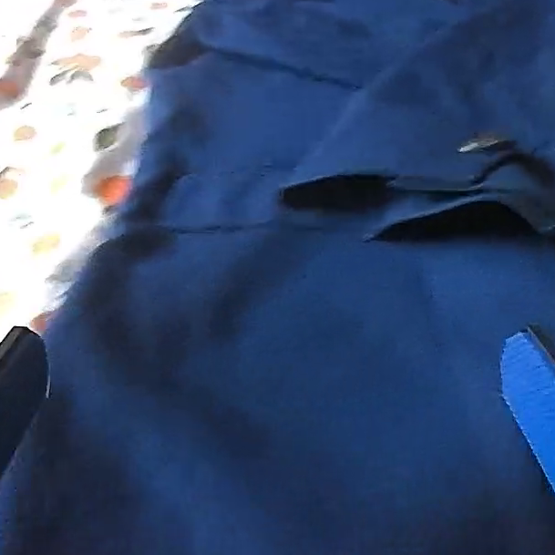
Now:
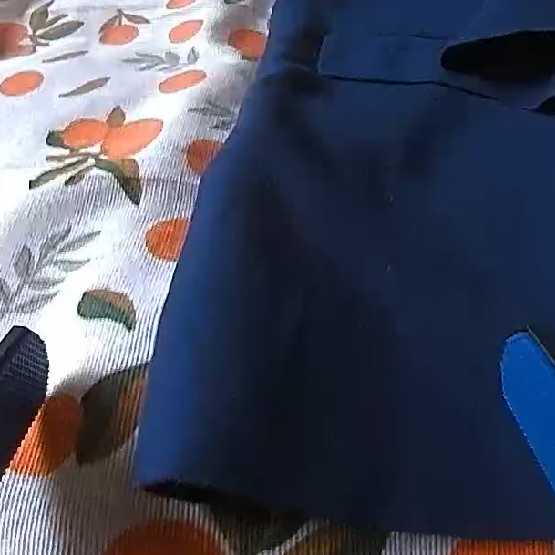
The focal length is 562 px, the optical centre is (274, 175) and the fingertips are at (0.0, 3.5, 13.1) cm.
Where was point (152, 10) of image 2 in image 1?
[36, 160]
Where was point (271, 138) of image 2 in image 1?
[76, 325]
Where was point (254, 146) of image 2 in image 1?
[59, 336]
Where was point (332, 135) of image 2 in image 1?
[148, 303]
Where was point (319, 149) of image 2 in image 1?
[127, 324]
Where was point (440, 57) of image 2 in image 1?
[279, 196]
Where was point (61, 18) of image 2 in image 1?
out of view
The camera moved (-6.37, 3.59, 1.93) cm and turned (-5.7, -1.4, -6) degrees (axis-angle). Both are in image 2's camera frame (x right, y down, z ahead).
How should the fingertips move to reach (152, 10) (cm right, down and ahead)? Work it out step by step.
In image 1: (36, 160)
Lens distortion: too large to triangulate
Depth by eye ~ 29.2 cm
Right of the camera ~ -6.6 cm
Down from the camera ~ -9.0 cm
From the fingertips = (right, down, depth) - fingertips = (-6.6, -9.0, 29.2) - (0.0, 3.5, 13.1) = (-6.6, -12.5, 16.1) cm
If I closed now, would that point be between the fingertips? no
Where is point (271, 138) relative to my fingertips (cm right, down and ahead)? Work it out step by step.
In image 1: (76, 325)
Lens distortion: too large to triangulate
Depth by eye ~ 16.2 cm
Right of the camera = (x - centre x) * depth / focal length = (271 - 274) * 16.2 / 562 = -0.1 cm
Down from the camera = (y - centre y) * depth / focal length = (138 - 175) * 16.2 / 562 = -1.1 cm
From the fingertips = (right, down, depth) - fingertips = (-0.1, -1.1, 16.2) - (0.0, 3.5, 13.1) = (-0.1, -4.6, 3.1) cm
If I closed now, would that point be between the fingertips? no
